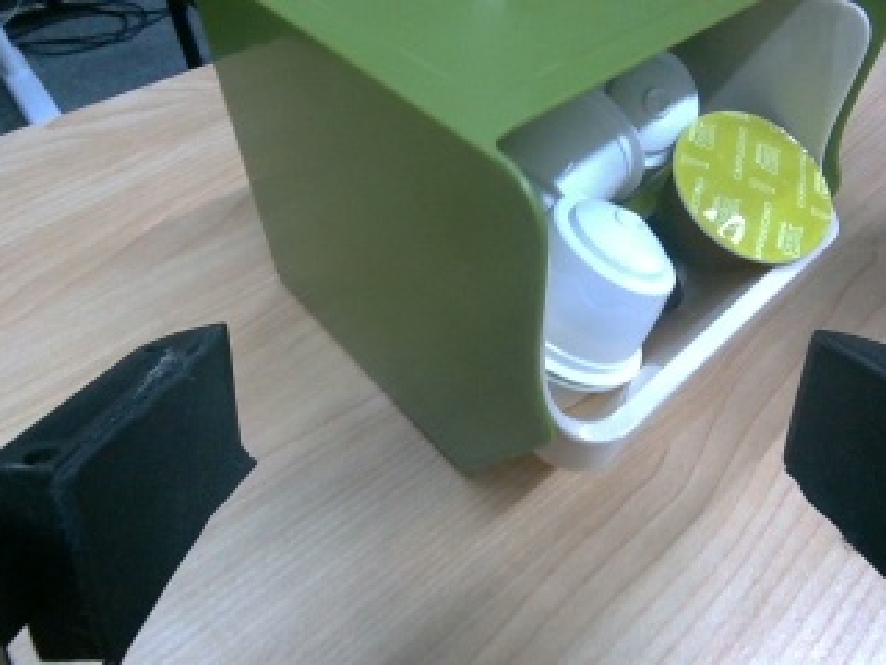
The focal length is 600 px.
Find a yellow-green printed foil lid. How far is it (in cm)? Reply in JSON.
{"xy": [754, 187], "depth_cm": 18.1}
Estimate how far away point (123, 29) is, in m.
1.68
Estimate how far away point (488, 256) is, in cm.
11.8
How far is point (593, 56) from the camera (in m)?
0.12
